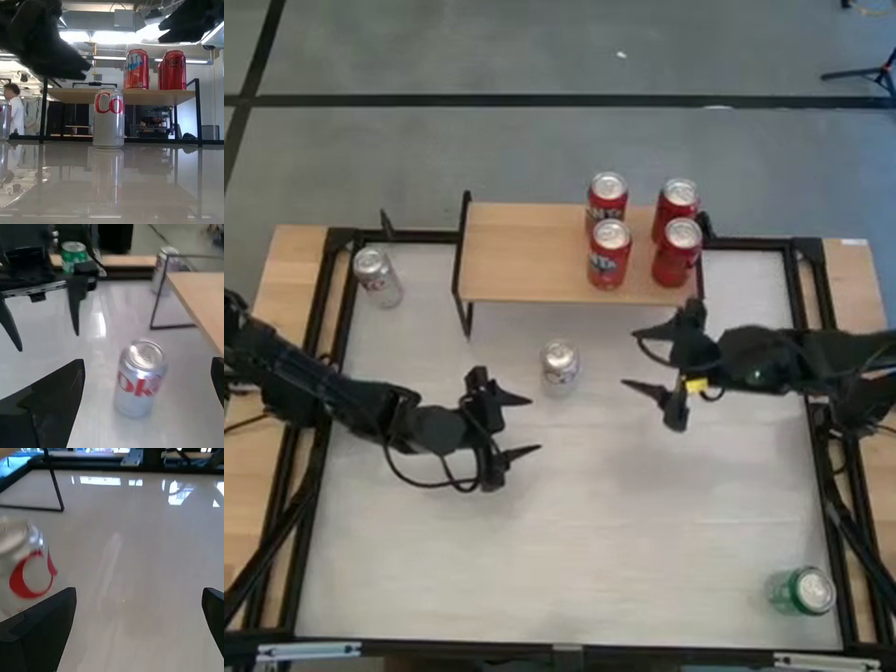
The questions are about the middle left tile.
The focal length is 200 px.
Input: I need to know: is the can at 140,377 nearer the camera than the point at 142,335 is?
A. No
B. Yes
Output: B. Yes
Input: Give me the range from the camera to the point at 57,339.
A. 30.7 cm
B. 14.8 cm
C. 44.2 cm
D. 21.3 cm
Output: C. 44.2 cm
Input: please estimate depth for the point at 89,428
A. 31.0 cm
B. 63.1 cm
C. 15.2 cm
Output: A. 31.0 cm
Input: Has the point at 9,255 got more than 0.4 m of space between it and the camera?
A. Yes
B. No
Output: B. No
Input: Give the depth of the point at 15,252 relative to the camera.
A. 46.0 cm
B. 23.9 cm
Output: B. 23.9 cm
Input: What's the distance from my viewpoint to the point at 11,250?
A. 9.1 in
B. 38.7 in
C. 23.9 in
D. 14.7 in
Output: A. 9.1 in
